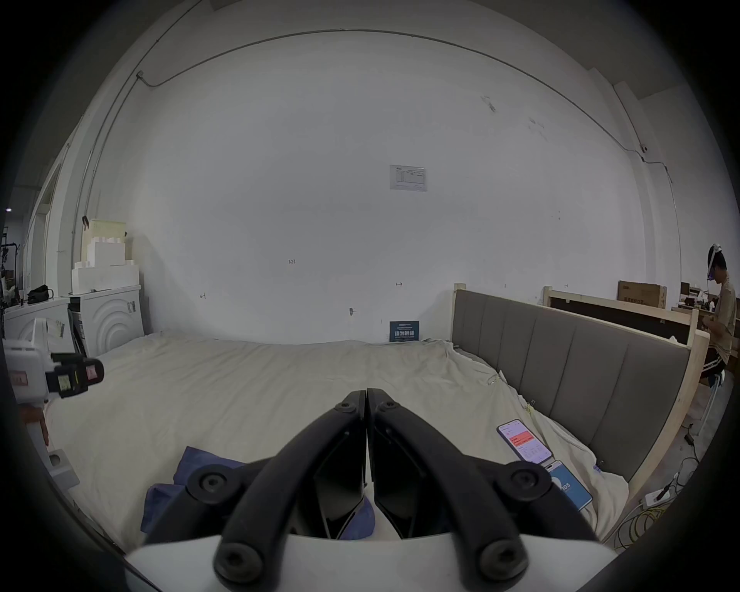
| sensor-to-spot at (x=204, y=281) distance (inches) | 44.9 |
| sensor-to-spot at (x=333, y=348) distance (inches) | 43.0 |
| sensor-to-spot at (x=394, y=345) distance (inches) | 44.9 |
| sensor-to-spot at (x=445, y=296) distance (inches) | 49.3 |
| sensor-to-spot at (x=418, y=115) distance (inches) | 43.3 |
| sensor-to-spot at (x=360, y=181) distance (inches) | 44.9 |
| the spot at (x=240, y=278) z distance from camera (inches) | 45.5 |
